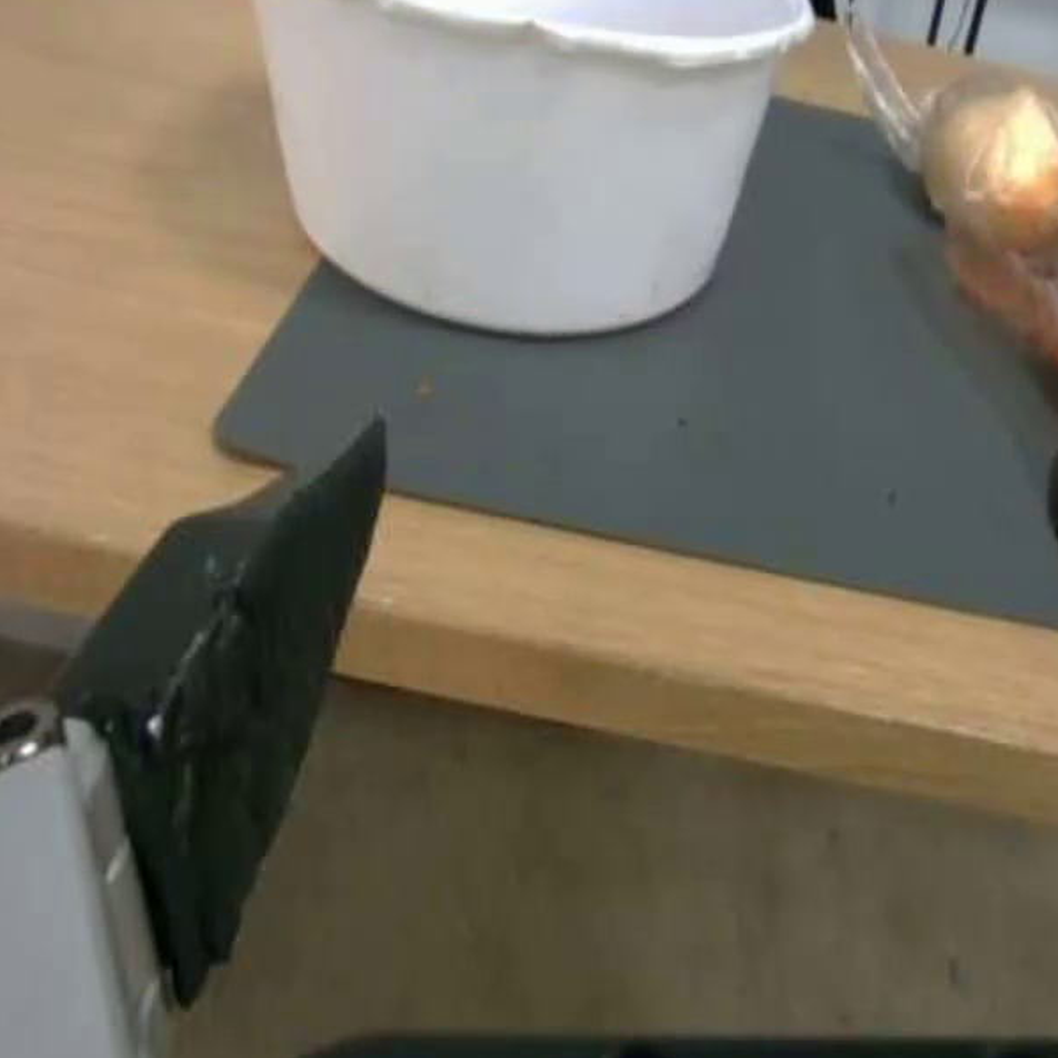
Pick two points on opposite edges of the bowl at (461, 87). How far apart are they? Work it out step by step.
Physical size: about 18.2 cm
Edge pixels: (259, 32), (748, 165)
Size in the image = sqrt((748 - 259)^2 + (165 - 32)^2) = 507 px
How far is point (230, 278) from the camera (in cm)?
32.8
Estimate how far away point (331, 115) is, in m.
0.30
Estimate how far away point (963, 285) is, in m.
0.43
